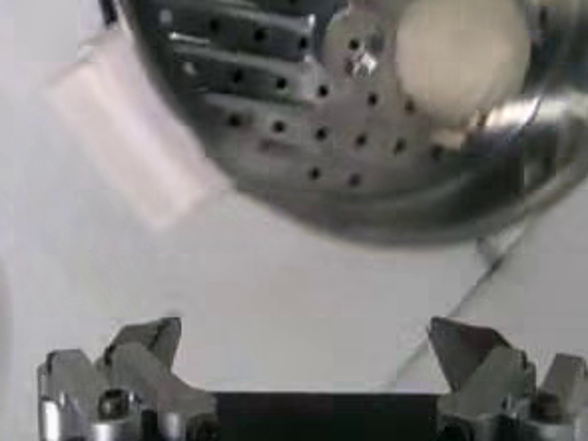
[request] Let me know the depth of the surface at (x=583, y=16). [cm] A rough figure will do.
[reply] 38 cm.
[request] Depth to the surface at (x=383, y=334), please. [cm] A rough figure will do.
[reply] 57 cm.
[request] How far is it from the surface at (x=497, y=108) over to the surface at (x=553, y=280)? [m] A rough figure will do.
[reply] 0.29 m.
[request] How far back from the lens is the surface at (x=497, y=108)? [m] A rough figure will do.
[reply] 0.38 m.
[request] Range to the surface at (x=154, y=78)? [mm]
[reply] 271 mm.
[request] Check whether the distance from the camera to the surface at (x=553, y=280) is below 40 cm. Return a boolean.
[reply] False
